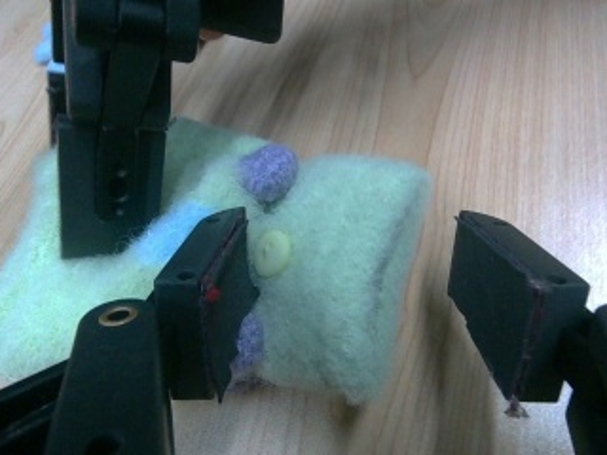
If you measured straight from point (429, 289) to the pale green fuzzy glove located at (329, 285) with a ruler, what would you get? [millimetres] -> 39
If you measured straight from point (585, 67) to point (184, 156) with a ruler, what would you get? [millimetres] -> 139
If you measured straight from point (93, 243) to point (533, 355) with a ruler, what would you get? [millimetres] -> 103
If you measured straight from point (450, 71) to point (196, 258) with a ruler, what would you get? [millimetres] -> 129
